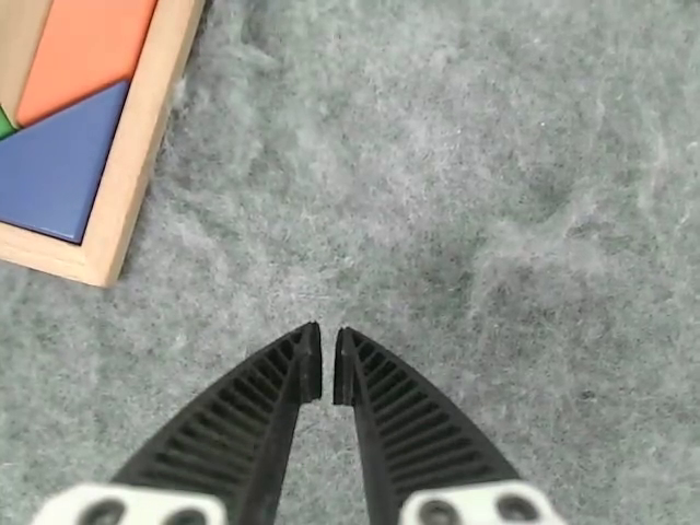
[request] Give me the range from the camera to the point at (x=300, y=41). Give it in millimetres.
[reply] 158
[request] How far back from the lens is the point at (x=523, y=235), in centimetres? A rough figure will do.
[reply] 16
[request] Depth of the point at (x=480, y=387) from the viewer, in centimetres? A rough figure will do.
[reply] 17
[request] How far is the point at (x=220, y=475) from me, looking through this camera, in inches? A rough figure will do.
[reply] 3
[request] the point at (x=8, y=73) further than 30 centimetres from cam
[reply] No.
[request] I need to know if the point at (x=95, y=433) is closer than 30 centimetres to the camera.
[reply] Yes.
